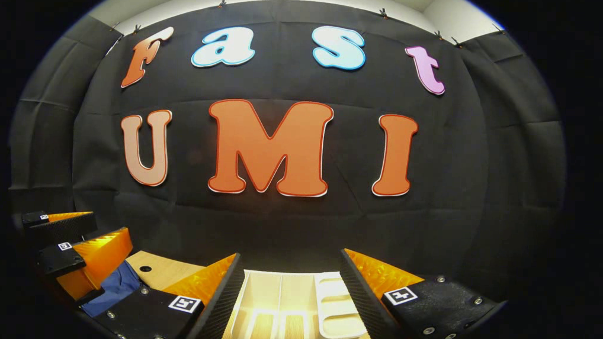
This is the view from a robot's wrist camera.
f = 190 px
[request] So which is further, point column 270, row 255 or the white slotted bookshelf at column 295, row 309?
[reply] point column 270, row 255
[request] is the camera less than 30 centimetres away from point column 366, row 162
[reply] no
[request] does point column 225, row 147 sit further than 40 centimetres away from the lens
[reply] yes
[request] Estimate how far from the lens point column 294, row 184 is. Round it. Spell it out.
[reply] fifty centimetres
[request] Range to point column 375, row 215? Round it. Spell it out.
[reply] fifty-three centimetres
